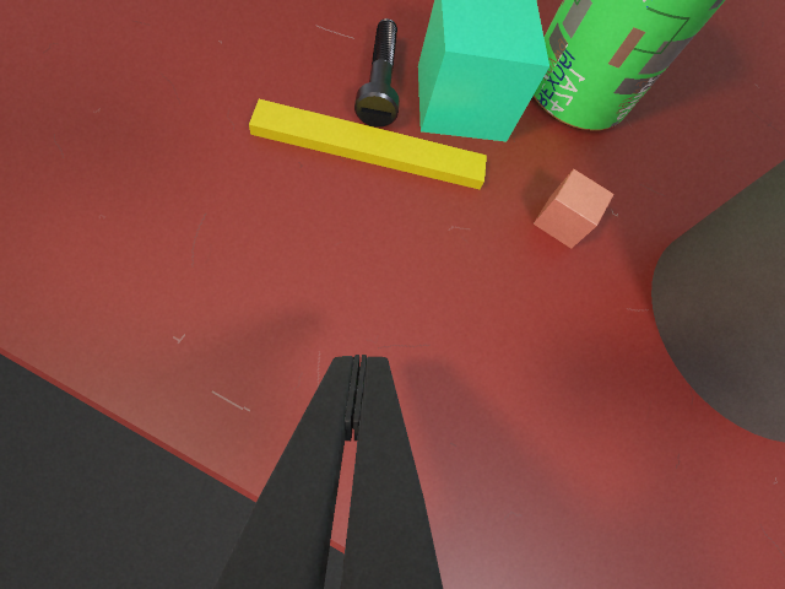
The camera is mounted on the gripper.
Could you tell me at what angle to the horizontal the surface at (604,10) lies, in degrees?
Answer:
90 degrees
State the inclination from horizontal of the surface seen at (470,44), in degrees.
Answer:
0 degrees
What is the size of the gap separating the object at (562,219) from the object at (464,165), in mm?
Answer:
33 millimeters
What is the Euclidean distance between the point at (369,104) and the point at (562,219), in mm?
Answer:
112 millimeters
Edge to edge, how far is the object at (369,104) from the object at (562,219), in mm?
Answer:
89 millimeters
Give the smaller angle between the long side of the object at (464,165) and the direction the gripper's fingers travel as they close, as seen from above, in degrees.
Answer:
9 degrees
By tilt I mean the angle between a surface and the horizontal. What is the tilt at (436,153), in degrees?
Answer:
0 degrees
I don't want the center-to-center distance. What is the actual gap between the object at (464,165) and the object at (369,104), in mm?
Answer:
5 millimeters
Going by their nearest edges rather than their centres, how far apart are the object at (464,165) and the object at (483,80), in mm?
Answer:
12 millimeters
